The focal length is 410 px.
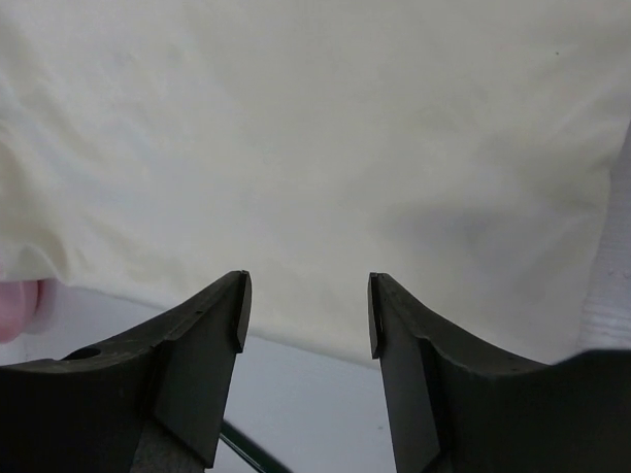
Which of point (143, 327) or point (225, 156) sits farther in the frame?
point (225, 156)

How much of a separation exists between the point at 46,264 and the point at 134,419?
380 mm

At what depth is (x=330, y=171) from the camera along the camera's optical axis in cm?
23.3

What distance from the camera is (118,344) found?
83 mm

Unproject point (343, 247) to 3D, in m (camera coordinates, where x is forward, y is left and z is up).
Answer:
(0.244, -0.017, -0.007)

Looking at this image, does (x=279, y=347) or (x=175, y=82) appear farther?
(x=279, y=347)

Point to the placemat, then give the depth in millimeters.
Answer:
(325, 140), 229 millimeters

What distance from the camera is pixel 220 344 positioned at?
0.390ft

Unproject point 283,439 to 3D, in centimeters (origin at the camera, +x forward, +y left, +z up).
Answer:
(32.1, 2.6, -16.1)

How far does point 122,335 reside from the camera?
0.09 metres

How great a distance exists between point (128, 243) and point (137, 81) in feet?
0.42

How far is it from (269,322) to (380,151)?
141mm

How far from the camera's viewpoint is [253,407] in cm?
32.5

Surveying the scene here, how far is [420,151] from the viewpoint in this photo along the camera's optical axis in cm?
20.8

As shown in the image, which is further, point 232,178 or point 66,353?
point 66,353

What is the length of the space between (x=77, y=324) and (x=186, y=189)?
22.4cm

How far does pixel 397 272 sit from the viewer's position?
0.762 feet

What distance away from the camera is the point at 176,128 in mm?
272
